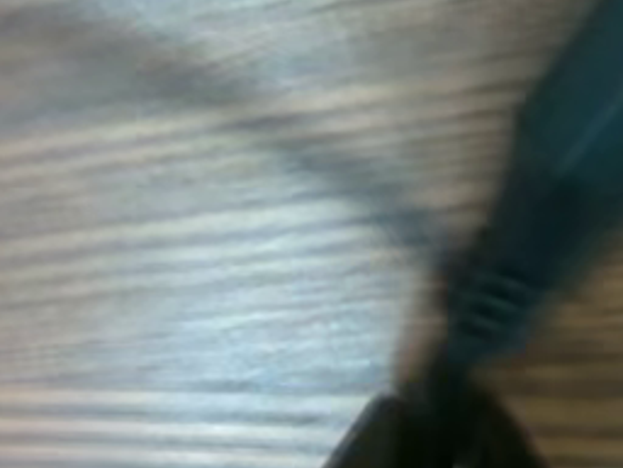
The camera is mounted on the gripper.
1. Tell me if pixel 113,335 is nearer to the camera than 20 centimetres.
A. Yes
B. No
A.
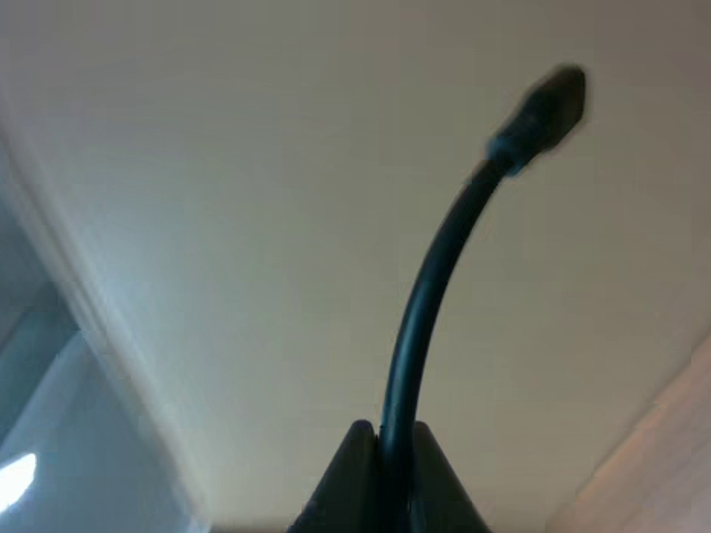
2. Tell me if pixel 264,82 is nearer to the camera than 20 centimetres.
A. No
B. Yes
A.
